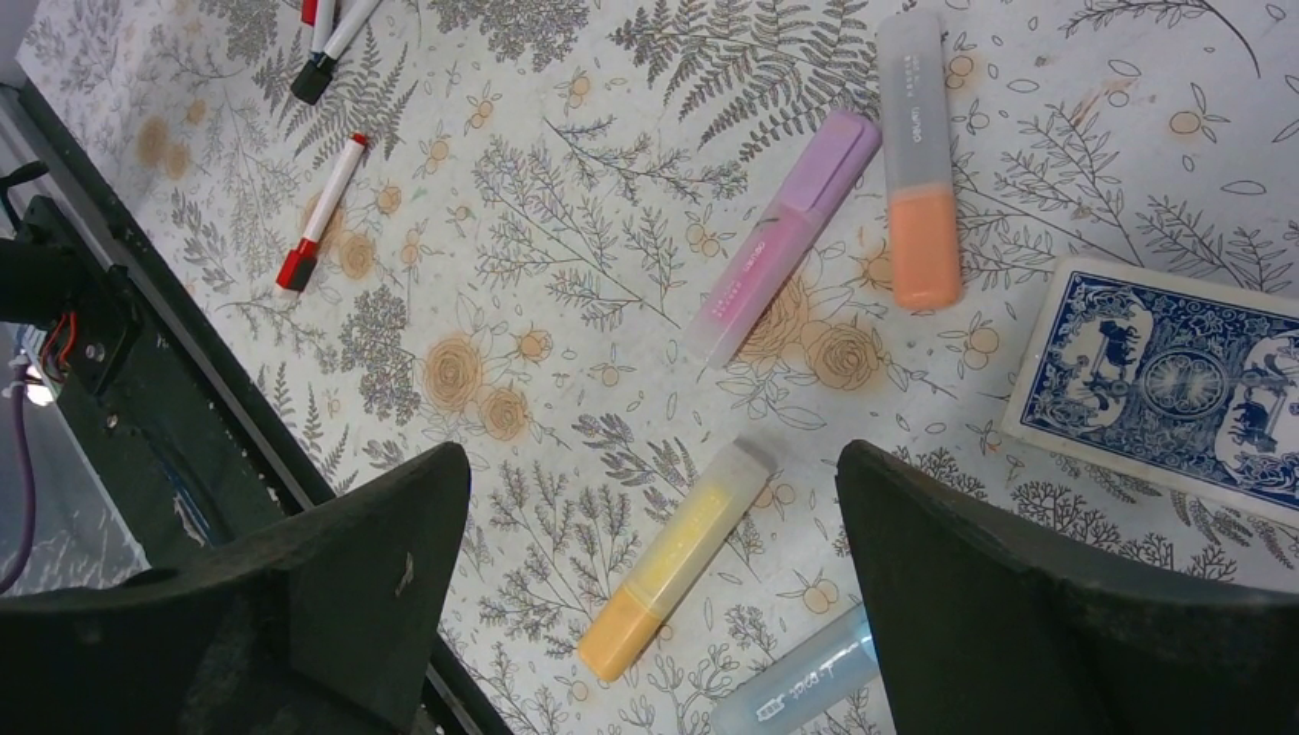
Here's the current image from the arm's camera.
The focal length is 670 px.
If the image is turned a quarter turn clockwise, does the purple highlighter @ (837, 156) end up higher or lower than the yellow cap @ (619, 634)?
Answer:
lower
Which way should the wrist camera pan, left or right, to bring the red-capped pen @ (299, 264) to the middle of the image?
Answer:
left
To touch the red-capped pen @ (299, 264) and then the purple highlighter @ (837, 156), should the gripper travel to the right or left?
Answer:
right
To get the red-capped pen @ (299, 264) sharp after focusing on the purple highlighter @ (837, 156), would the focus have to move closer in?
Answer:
no
